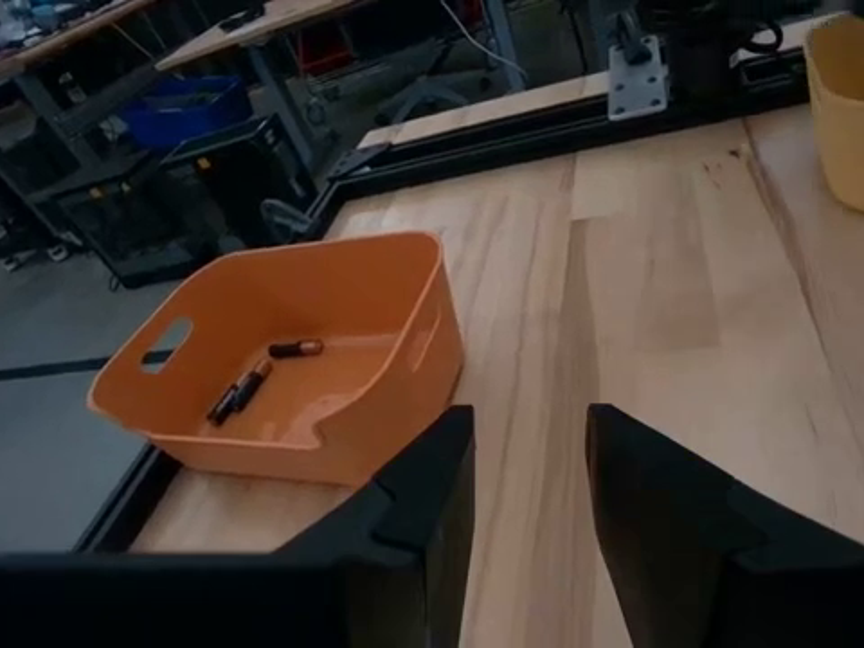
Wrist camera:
**Distance of the orange bin at (279,360) from the lens?**
432 mm

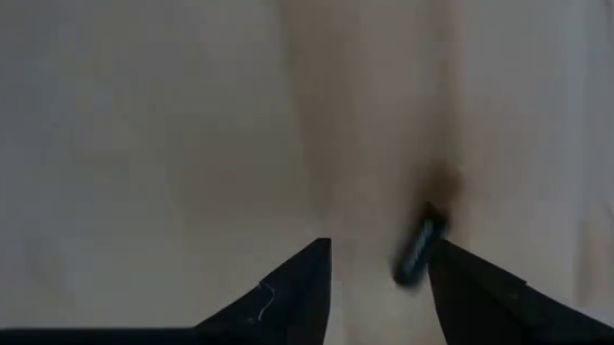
**Distance of the small dark battery from the lens?**
126 mm

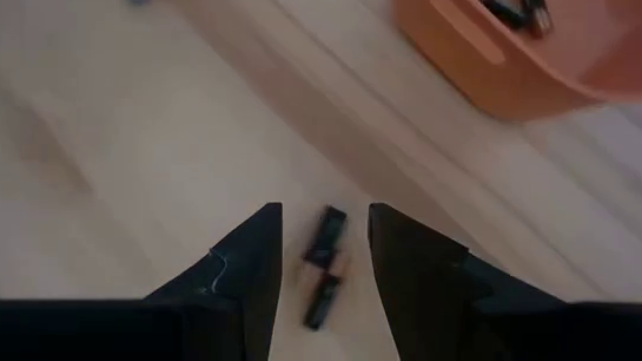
**Distance of the single dark battery at (326,236) from the lens?**
206 mm

